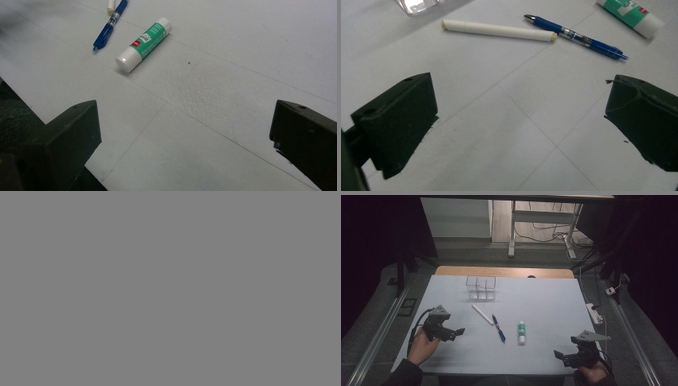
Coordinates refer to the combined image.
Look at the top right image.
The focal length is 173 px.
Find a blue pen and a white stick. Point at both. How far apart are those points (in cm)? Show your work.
Blue pen: pixel (574, 37), depth ≈ 22.8 cm
White stick: pixel (499, 31), depth ≈ 21.9 cm
Difference across the image ≈ 10.0 cm
Depth difference = 22.8 - 21.9 = 0.9 cm
Straight-line distance = sqrt(difference across the image^2 + depth difference^2) = sqrt(10.0^2 + 0.9^2) = 10.0 cm
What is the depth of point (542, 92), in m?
0.197
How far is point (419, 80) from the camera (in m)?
0.077
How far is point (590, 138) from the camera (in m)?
0.181
